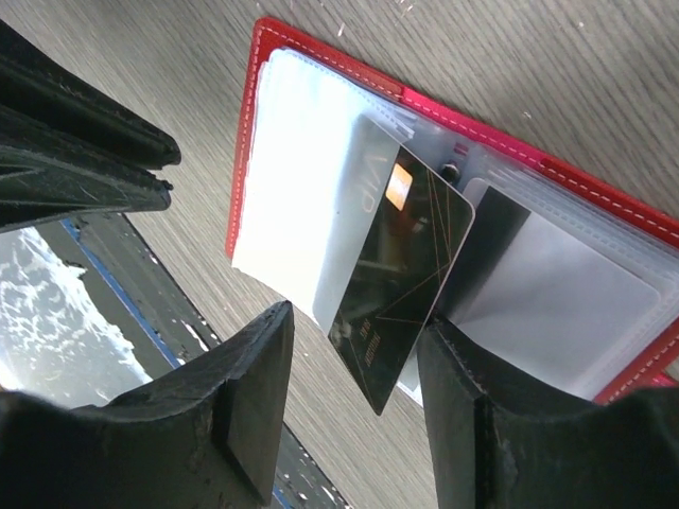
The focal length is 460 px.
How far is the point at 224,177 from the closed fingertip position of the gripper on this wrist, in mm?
91

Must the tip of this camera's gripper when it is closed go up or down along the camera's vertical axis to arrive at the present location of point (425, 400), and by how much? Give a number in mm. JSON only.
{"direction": "down", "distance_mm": 21}

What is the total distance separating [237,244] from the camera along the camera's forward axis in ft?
0.644

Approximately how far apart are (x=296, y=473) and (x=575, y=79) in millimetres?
264

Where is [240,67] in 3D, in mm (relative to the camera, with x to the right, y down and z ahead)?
(-35, -67, 167)

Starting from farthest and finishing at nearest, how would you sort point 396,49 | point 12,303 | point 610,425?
point 12,303 > point 396,49 > point 610,425

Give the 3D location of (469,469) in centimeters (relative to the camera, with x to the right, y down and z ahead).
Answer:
(2.2, 3.7, 7.7)

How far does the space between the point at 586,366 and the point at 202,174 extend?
168 millimetres

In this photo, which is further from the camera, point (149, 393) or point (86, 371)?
point (86, 371)

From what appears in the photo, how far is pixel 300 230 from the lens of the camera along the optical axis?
0.557 feet

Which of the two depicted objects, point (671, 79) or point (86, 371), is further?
point (86, 371)

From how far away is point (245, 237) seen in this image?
19.0cm

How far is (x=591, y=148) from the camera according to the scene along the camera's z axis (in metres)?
0.113

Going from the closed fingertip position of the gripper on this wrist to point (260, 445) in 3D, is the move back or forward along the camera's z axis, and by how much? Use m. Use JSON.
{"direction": "back", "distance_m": 0.046}

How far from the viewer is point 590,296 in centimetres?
11.5

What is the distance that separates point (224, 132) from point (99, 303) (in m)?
0.202

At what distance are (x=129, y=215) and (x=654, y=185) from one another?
0.802 feet

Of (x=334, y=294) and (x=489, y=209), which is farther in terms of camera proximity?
(x=334, y=294)

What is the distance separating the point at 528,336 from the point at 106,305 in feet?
0.943

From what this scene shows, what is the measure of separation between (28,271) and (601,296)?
16.45 inches

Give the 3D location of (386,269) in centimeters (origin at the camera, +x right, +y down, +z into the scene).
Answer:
(1.4, 0.5, 13.9)

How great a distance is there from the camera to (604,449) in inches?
1.60

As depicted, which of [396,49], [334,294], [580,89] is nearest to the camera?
[580,89]

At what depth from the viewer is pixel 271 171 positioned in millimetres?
166

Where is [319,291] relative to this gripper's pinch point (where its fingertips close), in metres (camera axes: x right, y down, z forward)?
(-0.012, -0.006, 0.025)

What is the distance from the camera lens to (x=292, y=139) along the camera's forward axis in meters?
0.154

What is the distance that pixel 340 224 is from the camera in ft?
0.505
